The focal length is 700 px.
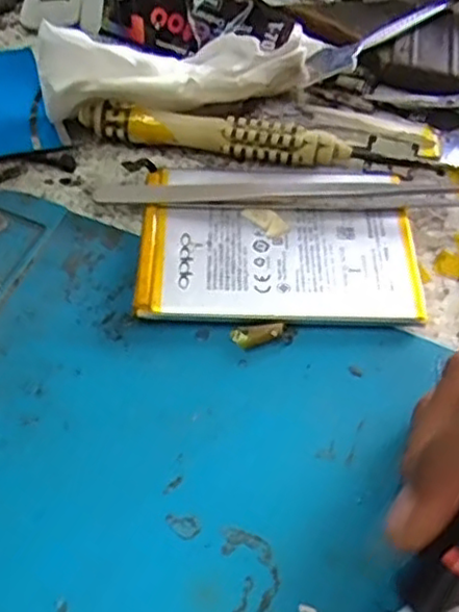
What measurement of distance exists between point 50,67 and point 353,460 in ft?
0.533

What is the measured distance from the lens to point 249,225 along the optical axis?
0.227m

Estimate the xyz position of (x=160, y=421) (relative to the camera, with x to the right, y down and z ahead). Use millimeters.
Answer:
(-19, 31, 189)

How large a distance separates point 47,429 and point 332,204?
115mm

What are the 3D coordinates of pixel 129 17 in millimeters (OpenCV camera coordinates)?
(-39, -114, 283)

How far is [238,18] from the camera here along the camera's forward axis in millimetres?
275

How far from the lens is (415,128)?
0.260 meters

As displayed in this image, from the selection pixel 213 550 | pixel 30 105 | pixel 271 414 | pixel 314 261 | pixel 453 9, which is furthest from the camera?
pixel 453 9

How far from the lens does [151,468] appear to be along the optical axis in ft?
0.594

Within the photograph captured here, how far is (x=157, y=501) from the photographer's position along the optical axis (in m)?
0.176

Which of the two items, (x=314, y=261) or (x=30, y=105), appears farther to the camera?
(x=30, y=105)

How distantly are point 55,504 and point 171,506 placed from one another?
0.096 ft

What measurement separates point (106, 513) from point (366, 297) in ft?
0.323

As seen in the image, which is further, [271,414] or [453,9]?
[453,9]

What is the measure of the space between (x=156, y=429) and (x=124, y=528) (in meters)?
0.028

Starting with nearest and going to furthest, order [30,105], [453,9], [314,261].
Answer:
[314,261] < [30,105] < [453,9]

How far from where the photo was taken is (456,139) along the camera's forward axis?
0.260 meters

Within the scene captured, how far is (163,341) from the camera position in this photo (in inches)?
8.06

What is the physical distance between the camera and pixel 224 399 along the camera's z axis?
0.193 meters

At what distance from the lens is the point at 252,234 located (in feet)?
0.734

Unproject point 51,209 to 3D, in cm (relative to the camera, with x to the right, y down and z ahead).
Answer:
(-5.8, -3.1, 23.2)

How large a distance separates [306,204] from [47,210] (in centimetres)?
8.5

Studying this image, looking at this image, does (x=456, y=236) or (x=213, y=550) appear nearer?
(x=213, y=550)
